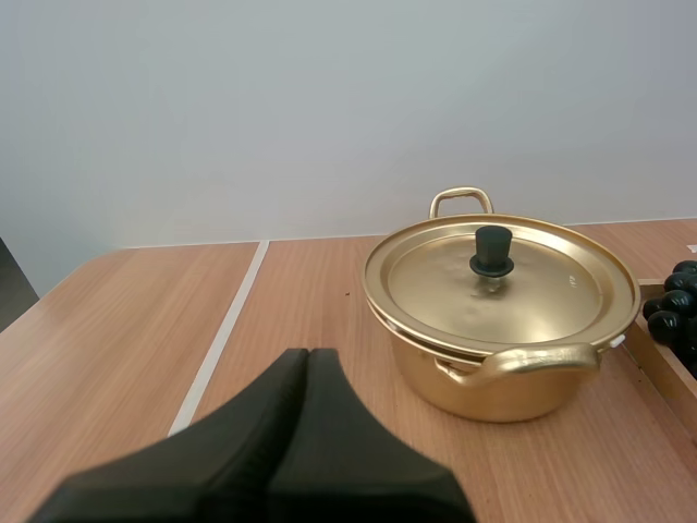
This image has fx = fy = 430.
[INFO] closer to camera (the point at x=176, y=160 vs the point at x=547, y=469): point at x=547, y=469
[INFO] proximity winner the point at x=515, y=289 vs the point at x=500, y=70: point at x=515, y=289
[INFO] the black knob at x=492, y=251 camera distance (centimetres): 26
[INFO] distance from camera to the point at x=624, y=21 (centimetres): 38
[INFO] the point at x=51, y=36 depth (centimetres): 40
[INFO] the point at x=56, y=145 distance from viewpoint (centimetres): 46
